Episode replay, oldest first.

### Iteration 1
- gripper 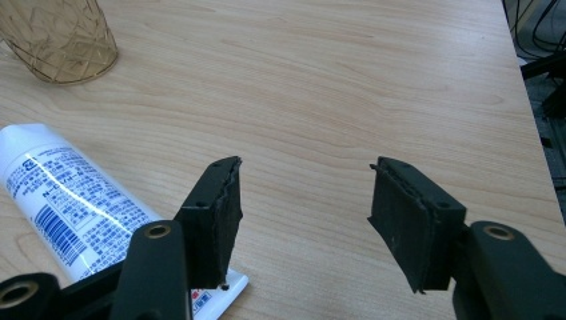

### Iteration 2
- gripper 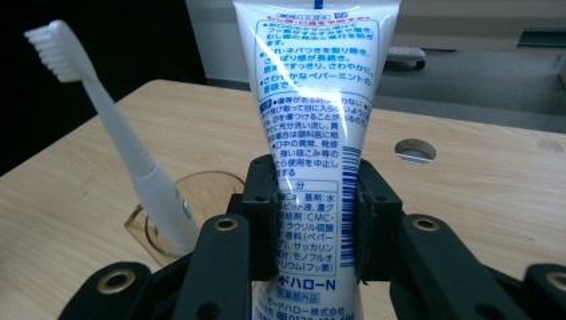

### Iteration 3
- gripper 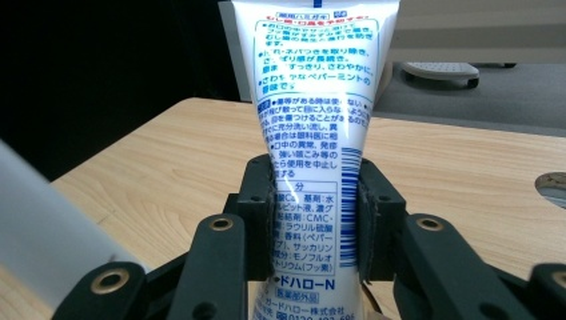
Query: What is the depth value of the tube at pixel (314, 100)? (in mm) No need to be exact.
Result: approximately 87 mm
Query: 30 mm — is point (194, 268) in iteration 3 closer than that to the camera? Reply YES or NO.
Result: NO
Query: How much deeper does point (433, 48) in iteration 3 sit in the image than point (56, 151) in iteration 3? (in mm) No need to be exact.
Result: approximately 237 mm
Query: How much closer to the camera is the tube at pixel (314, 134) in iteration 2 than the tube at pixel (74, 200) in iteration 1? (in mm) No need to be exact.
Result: 53 mm
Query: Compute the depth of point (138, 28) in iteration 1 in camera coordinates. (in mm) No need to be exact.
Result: approximately 297 mm
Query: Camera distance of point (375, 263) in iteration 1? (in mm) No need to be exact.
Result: approximately 154 mm
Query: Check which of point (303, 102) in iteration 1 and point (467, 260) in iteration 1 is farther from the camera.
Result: point (303, 102) in iteration 1
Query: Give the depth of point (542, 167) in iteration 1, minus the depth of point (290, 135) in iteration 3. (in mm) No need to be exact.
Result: 107 mm
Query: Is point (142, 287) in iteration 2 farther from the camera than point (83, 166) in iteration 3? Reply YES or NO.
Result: NO
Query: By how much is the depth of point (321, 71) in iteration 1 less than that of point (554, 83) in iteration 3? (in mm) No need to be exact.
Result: 1156 mm
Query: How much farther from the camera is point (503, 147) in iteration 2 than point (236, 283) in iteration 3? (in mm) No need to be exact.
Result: 297 mm
